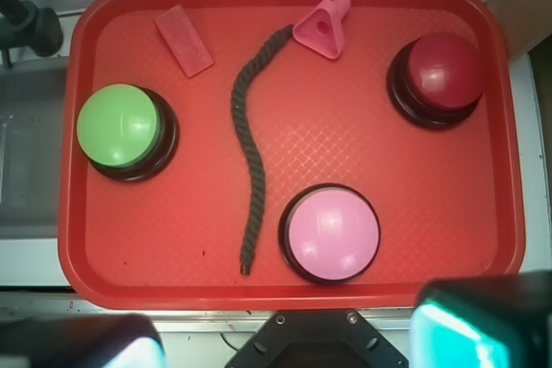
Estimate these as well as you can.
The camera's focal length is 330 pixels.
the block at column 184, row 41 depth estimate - 302 millimetres
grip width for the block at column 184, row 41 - 30 millimetres
